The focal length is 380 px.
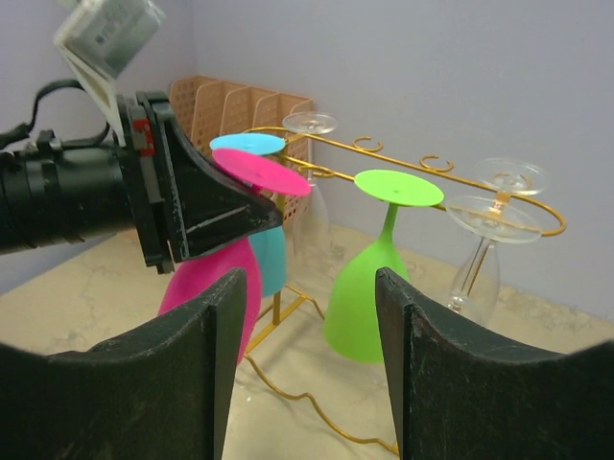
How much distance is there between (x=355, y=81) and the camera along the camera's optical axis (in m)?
0.735

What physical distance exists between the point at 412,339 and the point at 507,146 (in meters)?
0.661

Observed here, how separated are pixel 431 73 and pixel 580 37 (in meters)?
0.216

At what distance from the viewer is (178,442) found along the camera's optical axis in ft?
0.259

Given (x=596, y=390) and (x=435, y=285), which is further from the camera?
(x=435, y=285)

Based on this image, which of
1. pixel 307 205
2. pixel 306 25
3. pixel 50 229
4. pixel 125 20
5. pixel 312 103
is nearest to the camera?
pixel 125 20

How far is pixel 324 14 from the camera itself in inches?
27.80

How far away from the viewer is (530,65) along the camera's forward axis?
1.908 feet

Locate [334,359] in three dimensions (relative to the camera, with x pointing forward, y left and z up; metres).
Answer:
(0.581, -0.032, -0.193)

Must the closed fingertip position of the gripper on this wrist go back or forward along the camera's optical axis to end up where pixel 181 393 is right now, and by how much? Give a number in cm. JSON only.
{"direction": "back", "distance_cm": 7.3}

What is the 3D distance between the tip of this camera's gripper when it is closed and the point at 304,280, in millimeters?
586

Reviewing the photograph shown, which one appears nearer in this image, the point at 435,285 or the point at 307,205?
the point at 307,205

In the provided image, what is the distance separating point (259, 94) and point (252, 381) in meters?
0.609

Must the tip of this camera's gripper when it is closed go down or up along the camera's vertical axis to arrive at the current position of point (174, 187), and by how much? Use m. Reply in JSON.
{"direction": "up", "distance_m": 0.044}

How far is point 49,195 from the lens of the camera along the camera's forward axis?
196mm

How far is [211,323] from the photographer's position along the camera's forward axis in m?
0.098

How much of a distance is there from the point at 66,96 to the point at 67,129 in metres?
0.060

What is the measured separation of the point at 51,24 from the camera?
0.619 m

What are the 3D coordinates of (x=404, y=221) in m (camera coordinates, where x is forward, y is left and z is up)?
(0.817, -0.197, 0.029)

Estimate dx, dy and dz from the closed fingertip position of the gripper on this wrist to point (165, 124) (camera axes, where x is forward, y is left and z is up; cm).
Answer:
(5.3, 7.9, 7.6)

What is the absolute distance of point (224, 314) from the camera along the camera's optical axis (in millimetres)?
111

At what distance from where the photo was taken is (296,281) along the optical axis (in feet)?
2.384

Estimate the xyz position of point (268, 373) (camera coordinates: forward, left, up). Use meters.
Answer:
(0.555, 0.067, -0.204)

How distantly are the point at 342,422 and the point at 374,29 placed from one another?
649 millimetres

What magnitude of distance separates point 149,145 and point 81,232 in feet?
0.216

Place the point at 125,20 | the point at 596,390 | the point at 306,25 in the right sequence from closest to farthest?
the point at 596,390 → the point at 125,20 → the point at 306,25
